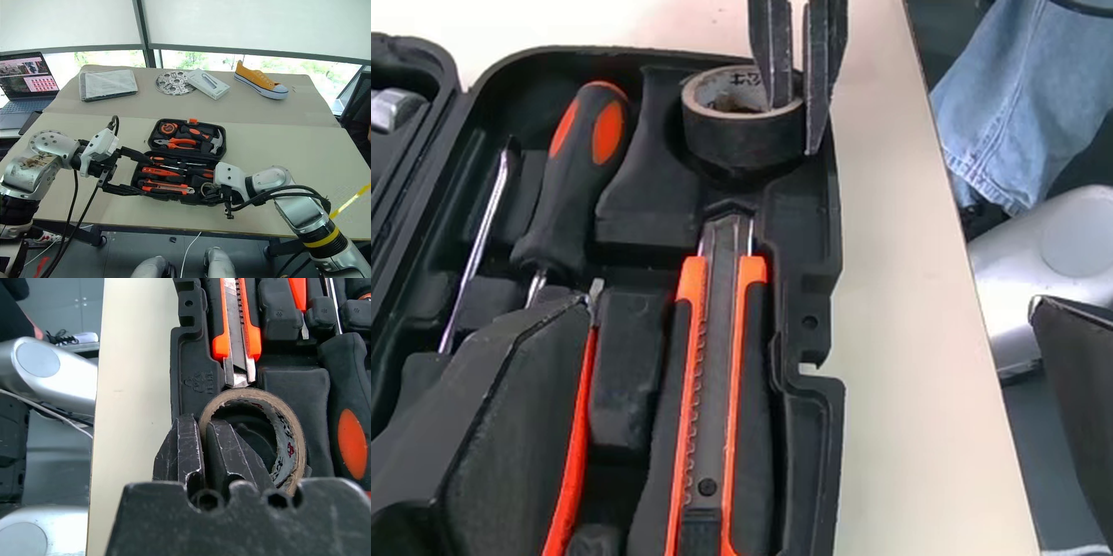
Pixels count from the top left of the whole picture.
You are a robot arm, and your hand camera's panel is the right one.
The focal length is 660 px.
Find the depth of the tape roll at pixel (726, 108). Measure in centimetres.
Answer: 25.4 cm.
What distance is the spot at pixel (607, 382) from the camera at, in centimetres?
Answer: 19.0 cm.
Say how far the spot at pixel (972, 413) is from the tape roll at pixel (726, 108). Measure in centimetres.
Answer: 14.2 cm.
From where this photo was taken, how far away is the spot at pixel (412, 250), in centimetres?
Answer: 21.4 cm.
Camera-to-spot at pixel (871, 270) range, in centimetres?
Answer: 23.6 cm.
